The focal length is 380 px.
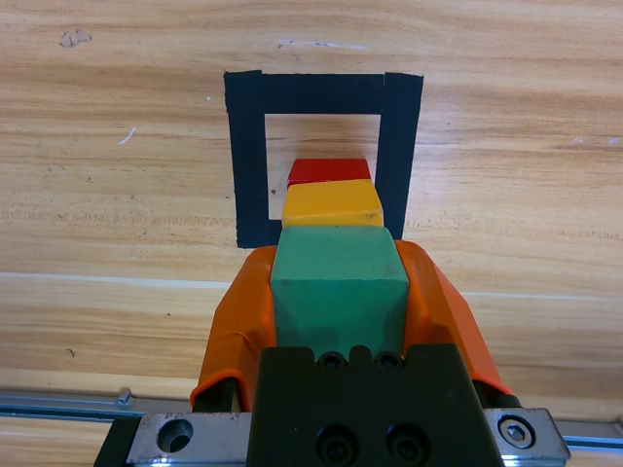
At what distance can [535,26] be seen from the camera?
181mm

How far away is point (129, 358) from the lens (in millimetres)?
293

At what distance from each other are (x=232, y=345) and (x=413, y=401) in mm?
46

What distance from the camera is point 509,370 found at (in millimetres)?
277

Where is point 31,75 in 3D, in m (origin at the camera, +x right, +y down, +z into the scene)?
(-0.150, -0.087, 0.204)

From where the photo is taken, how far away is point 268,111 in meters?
0.206

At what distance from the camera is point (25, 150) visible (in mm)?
223

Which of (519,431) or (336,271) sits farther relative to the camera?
(336,271)

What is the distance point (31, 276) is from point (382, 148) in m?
0.251

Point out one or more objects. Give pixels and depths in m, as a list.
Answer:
- green cube (339, 288): 0.112 m
- yellow cube (331, 203): 0.150 m
- red cube (329, 170): 0.195 m

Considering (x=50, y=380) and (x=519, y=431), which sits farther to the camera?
(x=50, y=380)

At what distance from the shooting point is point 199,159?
0.721ft

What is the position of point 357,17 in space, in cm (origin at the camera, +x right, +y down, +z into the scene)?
(2.3, -10.6, 18.4)

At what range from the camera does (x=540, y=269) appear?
0.239m

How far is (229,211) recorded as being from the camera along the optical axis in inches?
9.18

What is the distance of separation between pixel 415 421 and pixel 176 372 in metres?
0.273

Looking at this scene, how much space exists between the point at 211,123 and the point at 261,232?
0.230ft

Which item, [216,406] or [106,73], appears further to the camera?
[106,73]
